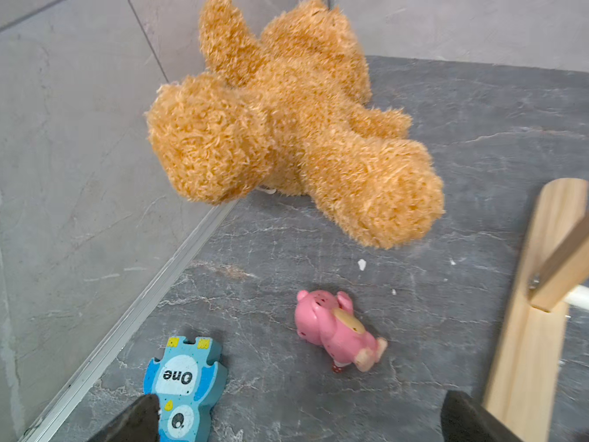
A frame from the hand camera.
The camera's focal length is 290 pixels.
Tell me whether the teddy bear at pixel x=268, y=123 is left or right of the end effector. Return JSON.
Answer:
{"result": "left"}
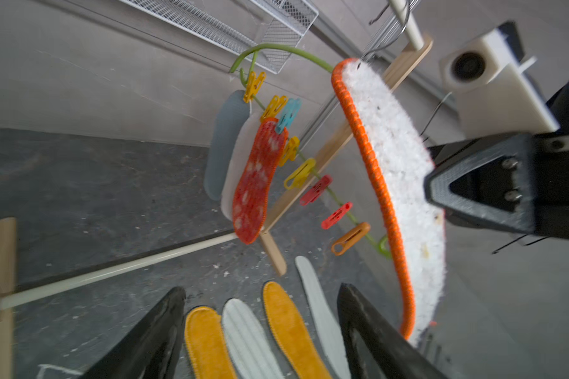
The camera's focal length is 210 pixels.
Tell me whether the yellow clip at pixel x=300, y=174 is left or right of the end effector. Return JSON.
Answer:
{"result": "right"}
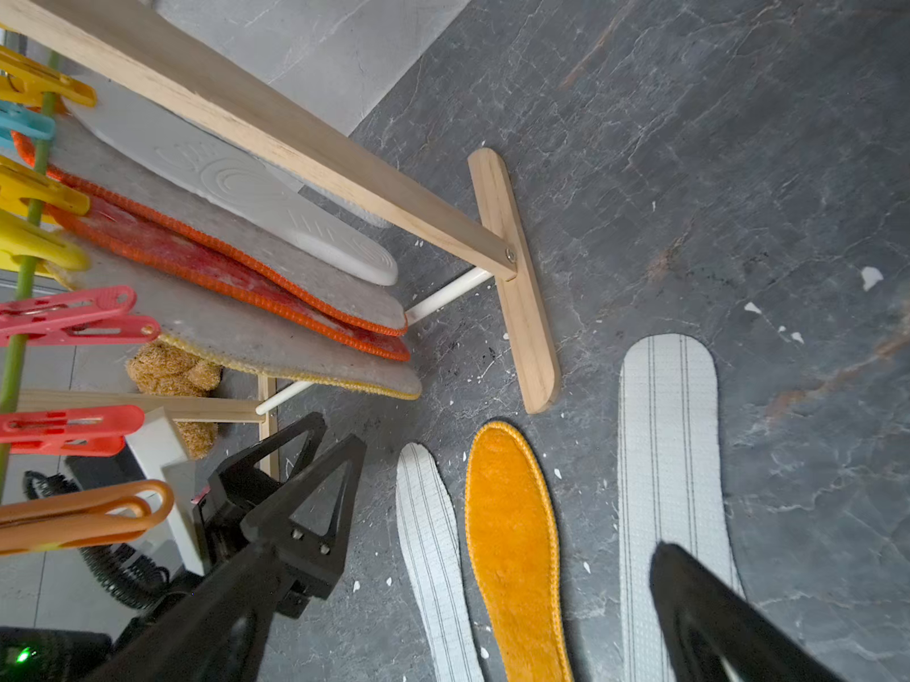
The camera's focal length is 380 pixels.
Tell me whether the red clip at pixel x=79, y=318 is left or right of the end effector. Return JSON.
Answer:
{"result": "left"}
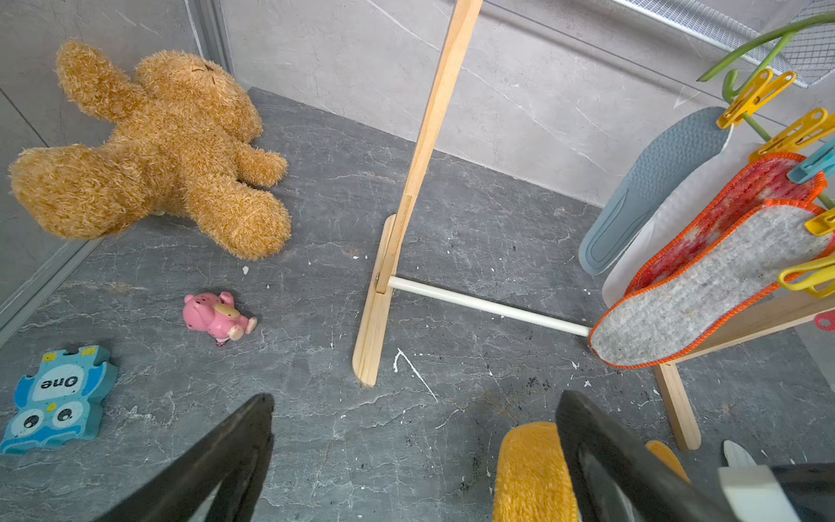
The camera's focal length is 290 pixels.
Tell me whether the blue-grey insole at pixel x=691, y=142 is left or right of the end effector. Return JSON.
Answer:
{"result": "right"}
